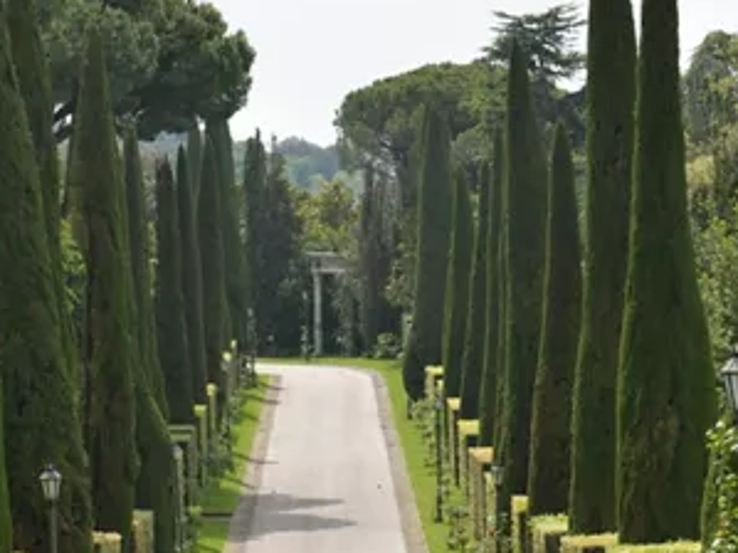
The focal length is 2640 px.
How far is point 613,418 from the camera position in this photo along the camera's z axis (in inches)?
1831

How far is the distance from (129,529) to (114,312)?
492 centimetres

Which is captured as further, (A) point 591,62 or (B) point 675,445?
(A) point 591,62

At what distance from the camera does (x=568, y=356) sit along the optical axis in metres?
54.3

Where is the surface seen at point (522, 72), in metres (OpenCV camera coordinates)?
(4.02, -5.35, 69.49)

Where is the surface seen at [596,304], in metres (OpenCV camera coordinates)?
(4.00, 0.50, 46.45)

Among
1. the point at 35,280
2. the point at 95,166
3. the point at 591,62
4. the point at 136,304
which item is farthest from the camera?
the point at 136,304

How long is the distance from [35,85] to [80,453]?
12285 millimetres

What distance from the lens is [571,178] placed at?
191 feet

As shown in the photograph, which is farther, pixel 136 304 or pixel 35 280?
pixel 136 304

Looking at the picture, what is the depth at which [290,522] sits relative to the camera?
3140 inches

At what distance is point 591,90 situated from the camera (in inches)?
1845

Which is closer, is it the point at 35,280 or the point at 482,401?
the point at 35,280

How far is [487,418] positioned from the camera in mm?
77138

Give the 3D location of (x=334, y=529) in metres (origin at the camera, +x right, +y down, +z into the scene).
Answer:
(-1.01, 7.43, 77.38)

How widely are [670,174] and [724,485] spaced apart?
1635 centimetres

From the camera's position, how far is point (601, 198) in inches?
1836

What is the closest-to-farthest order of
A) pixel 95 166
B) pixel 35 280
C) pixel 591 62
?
pixel 35 280, pixel 591 62, pixel 95 166

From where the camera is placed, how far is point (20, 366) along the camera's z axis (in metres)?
39.6

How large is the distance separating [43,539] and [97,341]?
667 inches

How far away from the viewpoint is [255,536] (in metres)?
76.9

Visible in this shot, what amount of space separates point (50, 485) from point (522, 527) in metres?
19.0

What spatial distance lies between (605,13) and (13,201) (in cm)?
1307
